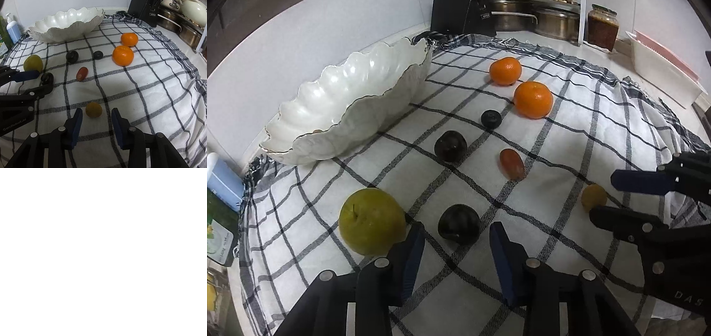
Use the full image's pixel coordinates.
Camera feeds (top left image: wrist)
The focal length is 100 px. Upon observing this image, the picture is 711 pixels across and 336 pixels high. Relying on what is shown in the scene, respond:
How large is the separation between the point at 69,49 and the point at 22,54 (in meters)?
0.21

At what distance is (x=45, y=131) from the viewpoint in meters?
0.12

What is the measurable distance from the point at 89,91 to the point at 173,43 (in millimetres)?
357

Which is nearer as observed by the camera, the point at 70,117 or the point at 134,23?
the point at 70,117

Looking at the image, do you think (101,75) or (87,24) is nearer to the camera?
(101,75)

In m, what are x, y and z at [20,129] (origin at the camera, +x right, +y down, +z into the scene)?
(-0.145, 0.081, 0.109)

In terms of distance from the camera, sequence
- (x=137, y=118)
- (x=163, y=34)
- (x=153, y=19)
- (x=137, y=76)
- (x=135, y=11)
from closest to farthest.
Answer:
(x=137, y=118), (x=137, y=76), (x=163, y=34), (x=153, y=19), (x=135, y=11)

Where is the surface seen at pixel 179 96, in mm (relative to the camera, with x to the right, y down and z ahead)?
(157, 25, 152)

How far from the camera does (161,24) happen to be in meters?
0.39

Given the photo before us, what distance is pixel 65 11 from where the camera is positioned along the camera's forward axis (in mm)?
347

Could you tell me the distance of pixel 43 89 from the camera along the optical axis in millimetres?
128

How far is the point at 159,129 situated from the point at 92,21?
281mm

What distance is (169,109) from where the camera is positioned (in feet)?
0.45

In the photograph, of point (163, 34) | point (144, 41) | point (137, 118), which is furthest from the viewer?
point (163, 34)

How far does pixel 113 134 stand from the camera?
0.12m

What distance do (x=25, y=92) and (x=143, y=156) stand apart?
14.7 cm

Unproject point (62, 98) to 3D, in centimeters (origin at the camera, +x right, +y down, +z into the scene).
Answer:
(-6.7, 2.4, 15.0)

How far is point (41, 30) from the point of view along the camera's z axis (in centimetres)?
28.7

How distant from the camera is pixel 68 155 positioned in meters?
0.10

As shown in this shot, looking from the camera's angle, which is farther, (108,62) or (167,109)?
(108,62)

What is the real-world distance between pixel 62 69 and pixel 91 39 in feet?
0.43

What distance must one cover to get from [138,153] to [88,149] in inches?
3.29

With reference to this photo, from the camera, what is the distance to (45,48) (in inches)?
9.74
